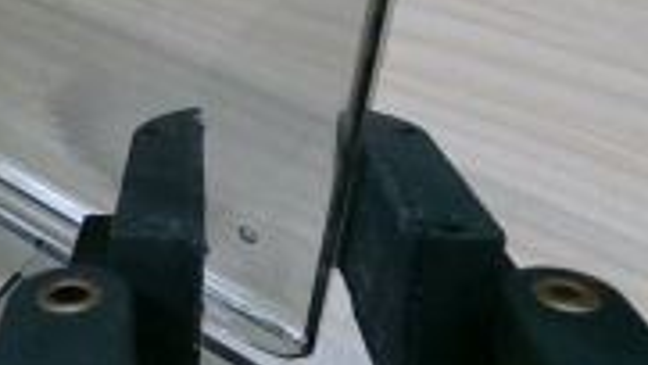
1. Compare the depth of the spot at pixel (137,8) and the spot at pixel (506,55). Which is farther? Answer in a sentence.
Seen from the camera, of the spot at pixel (137,8) and the spot at pixel (506,55) the further one is the spot at pixel (506,55).
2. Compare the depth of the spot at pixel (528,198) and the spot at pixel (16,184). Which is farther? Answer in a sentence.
Seen from the camera, of the spot at pixel (528,198) and the spot at pixel (16,184) the further one is the spot at pixel (528,198).
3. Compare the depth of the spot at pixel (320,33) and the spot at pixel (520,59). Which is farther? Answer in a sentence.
Seen from the camera, of the spot at pixel (320,33) and the spot at pixel (520,59) the further one is the spot at pixel (520,59).
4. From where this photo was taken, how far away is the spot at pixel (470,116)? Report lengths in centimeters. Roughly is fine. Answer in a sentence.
The distance from the camera to the spot at pixel (470,116) comes out to 22 centimetres.
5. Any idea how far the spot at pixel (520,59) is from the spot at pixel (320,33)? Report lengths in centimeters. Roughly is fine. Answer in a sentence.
A string stretched from the spot at pixel (520,59) to the spot at pixel (320,33) would measure 18 centimetres.
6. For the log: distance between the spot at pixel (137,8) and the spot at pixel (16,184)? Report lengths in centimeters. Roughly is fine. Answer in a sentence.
The distance separating the spot at pixel (137,8) and the spot at pixel (16,184) is roughly 7 centimetres.
